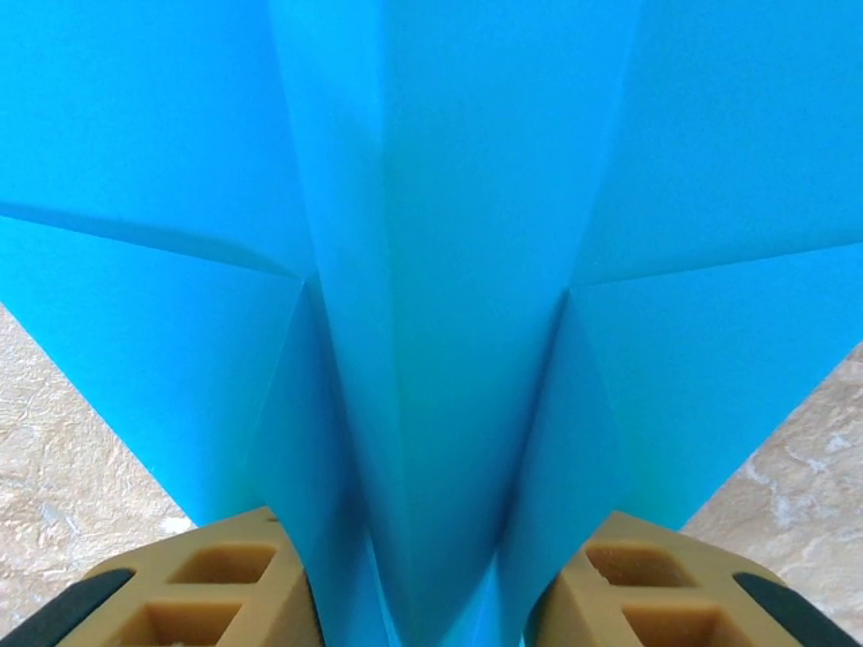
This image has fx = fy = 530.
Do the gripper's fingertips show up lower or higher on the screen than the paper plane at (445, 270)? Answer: lower
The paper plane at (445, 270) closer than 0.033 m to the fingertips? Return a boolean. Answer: false
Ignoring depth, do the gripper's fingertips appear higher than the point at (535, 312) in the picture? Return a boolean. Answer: false
